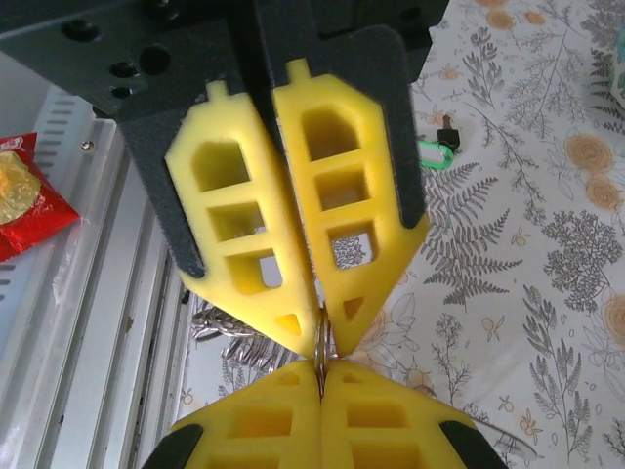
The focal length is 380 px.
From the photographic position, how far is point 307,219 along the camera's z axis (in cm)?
7.8

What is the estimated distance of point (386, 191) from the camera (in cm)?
7.8

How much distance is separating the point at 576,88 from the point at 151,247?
407mm

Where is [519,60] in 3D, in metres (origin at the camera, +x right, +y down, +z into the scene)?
(0.202, -0.172, 0.373)

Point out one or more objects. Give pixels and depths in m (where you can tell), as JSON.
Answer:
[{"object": "red snack packet", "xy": [24, 200], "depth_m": 0.261}, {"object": "green-headed key", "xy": [436, 154], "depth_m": 0.312}, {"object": "keyring", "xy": [320, 344]}]

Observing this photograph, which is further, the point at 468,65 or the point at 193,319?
the point at 468,65

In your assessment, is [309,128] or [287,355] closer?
[309,128]

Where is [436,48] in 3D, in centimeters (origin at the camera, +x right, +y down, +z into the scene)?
(12.0, -18.5, 37.7)

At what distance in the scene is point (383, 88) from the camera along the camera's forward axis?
7.2 cm

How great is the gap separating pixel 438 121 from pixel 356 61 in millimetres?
293

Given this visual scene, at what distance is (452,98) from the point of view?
1.146ft

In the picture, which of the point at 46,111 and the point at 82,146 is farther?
the point at 46,111

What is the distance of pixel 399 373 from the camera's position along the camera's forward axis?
246 millimetres

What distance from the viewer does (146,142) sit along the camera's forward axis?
0.245 ft

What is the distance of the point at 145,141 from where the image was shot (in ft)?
0.244

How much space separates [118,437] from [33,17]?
236mm

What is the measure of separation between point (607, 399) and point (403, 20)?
0.272 metres

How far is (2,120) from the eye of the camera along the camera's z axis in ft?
1.061
